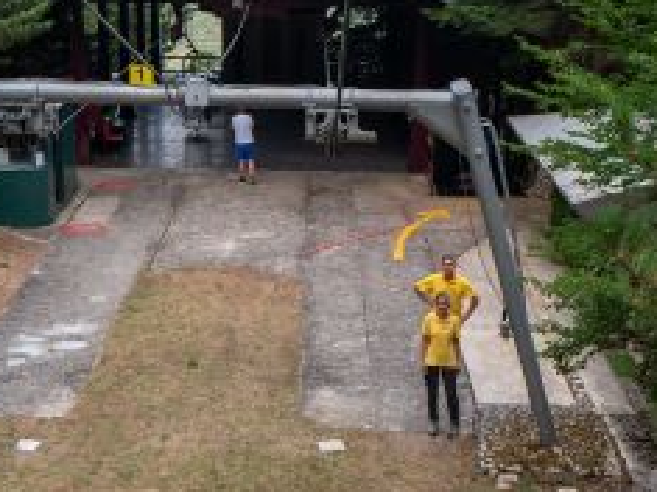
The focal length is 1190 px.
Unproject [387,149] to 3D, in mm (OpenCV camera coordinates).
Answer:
(1313, -2171, 26732)

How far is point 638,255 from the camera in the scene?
5.76 metres

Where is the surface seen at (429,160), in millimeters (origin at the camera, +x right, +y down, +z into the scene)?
(2030, -1728, 24074)

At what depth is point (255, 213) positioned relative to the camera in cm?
2076

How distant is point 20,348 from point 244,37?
18493 millimetres

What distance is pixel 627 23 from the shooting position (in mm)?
14067

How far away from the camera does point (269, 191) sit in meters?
22.4

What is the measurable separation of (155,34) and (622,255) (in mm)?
24226

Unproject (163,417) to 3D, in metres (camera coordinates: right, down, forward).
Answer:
(-1.70, 1.77, 12.24)

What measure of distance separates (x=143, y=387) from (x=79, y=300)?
10.9 feet

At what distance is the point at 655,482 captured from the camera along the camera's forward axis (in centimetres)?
1082

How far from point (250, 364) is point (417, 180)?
10475mm

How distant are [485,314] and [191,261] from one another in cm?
482

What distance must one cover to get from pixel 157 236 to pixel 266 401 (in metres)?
7.02

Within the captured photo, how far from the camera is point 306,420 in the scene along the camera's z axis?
1225 centimetres

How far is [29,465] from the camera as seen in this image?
1119cm

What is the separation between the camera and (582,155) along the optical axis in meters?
10.9

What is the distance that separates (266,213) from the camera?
20.7 m
